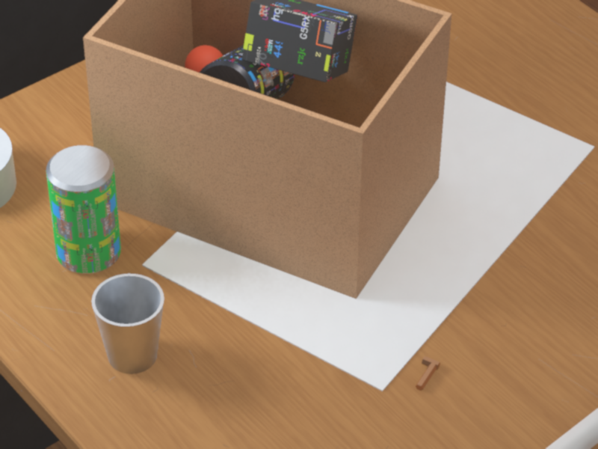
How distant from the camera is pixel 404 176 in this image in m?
1.875

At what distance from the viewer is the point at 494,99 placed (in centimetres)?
208.6

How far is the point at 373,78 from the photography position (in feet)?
6.356

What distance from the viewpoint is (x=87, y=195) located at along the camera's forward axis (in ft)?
5.940

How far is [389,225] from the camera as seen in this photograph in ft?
6.190

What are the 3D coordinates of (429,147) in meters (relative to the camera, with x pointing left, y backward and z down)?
(-0.134, -1.923, -0.079)

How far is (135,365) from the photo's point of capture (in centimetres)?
178.5

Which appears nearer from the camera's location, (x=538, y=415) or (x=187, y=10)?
(x=538, y=415)

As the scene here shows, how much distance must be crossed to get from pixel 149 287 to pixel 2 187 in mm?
253

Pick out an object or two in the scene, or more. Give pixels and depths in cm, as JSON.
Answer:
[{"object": "hex key", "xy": [427, 372], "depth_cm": 179.0}, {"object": "box", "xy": [300, 38], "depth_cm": 182.1}]

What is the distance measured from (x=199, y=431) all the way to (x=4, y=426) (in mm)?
983

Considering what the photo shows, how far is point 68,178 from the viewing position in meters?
1.812

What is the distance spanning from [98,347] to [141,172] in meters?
0.192

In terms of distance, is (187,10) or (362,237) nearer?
(362,237)

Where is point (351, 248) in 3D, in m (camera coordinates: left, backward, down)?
(-0.051, -1.820, 0.023)

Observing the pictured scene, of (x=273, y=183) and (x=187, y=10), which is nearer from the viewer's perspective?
(x=273, y=183)

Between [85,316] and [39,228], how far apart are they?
136 mm

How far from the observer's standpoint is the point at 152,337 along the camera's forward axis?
1.766 meters
